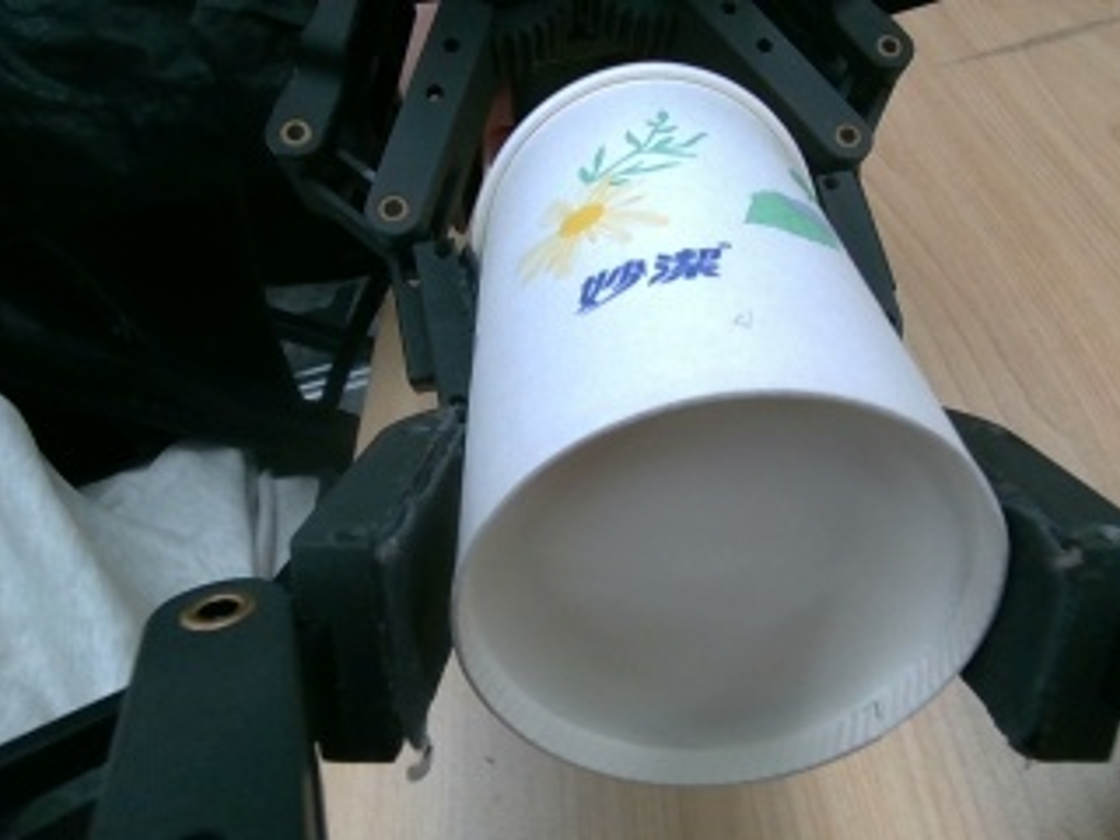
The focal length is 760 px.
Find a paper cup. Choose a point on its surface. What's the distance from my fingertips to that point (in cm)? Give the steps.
Where the fingertips would meet: pixel (685, 463), depth ≈ 11.2 cm
Paper cup: pixel (736, 540), depth ≈ 7.2 cm
Ahead = object depth - fingertip depth = 7.2 - 11.2 = -4.0 cm
Right of the fingertips ≈ 0.2 cm
Down from the fingertips ≈ 0.5 cm
Total distance = √(ahead² + right² + down²) = √((-4.0)² + 0.2² + 0.5²) = 4.0 cm
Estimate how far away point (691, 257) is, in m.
0.075
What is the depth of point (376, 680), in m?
0.070
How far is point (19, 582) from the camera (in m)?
0.229
